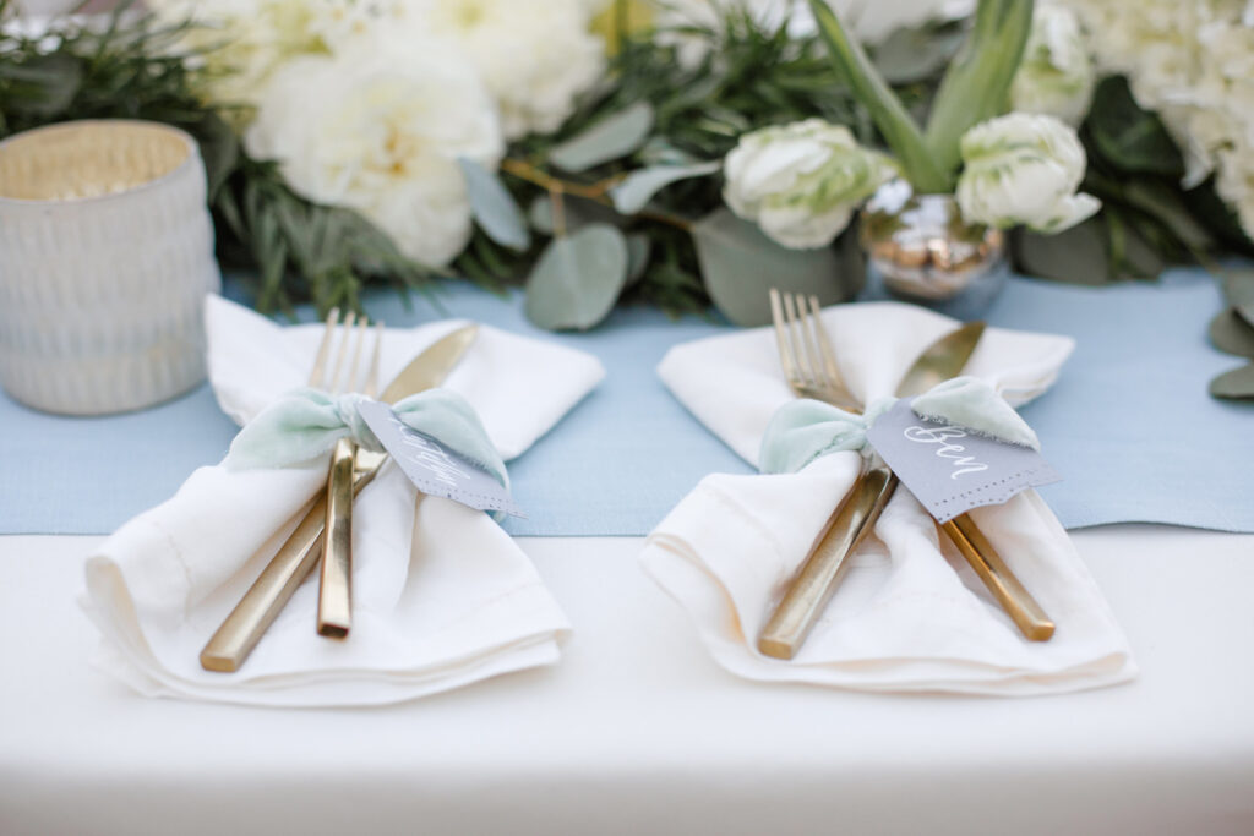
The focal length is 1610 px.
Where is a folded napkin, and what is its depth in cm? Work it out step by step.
Position in the image: (399, 541)
Edge pixels: (102, 632), (603, 376)
Size in the image = sqrt((603 - 102)^2 + (632 - 376)^2) = 563 px
Real size: about 22.7 cm
Distance from the camera = focal length * real size / size in the image = 1610 * 22.7 / 563 = 64.9 cm
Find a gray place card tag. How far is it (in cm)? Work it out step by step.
Position in the image: (954, 464)
Edge pixels: (867, 436), (1059, 479)
Size in the image = sqrt((1059 - 867)^2 + (479 - 436)^2) = 197 px
Real size: about 8.4 cm
Distance from the camera = focal length * real size / size in the image = 1610 * 8.4 / 197 = 68.6 cm
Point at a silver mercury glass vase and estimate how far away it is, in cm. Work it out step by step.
Position in the image: (931, 252)
Edge pixels: (862, 212), (998, 293)
Size in the image = sqrt((998 - 862)^2 + (293 - 212)^2) = 158 px
Real size: about 8.6 cm
Distance from the camera = focal length * real size / size in the image = 1610 * 8.6 / 158 = 87.6 cm
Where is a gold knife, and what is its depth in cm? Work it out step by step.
Position in the image: (314, 523)
Edge pixels: (213, 668), (467, 324)
Size in the image = sqrt((467 - 213)^2 + (668 - 324)^2) = 428 px
Real size: about 17.5 cm
Distance from the camera = focal length * real size / size in the image = 1610 * 17.5 / 428 = 65.8 cm
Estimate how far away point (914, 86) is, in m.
1.031
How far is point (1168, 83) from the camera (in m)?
0.932
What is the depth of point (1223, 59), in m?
0.889
